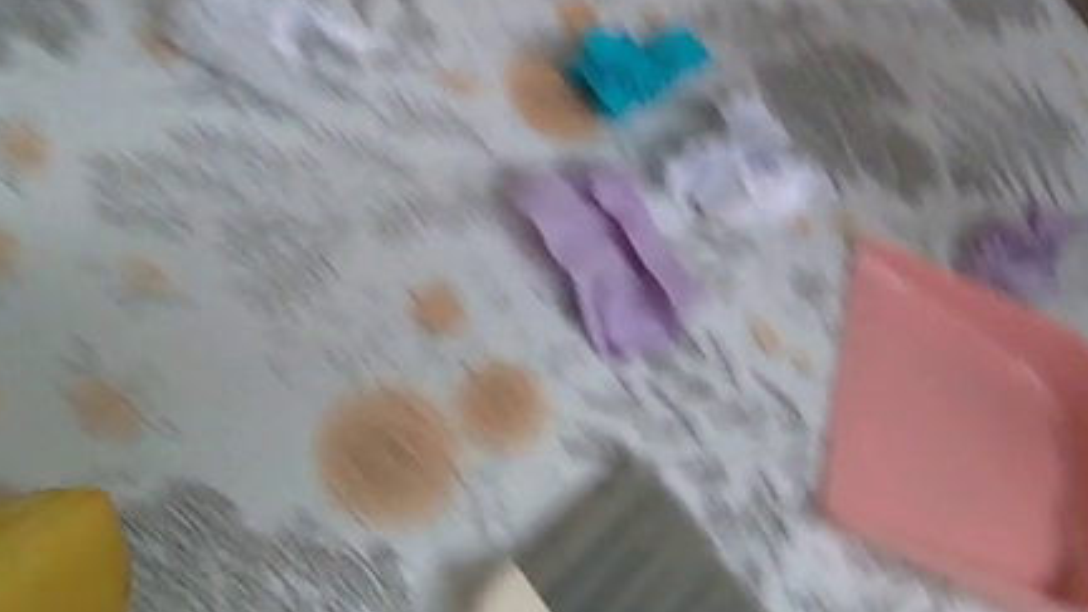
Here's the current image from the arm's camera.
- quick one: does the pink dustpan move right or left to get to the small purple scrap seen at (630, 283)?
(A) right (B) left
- (B)
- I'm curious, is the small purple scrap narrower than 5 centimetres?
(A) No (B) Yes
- (B)
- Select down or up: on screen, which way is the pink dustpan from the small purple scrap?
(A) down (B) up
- (A)
